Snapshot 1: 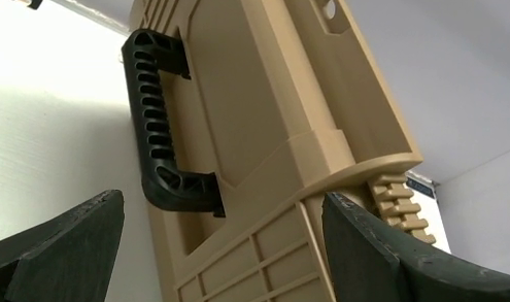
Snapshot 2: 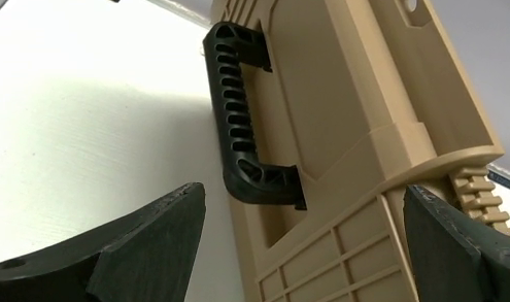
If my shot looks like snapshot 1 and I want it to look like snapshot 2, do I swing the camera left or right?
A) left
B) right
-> A
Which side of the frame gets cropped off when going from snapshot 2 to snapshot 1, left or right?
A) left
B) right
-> A
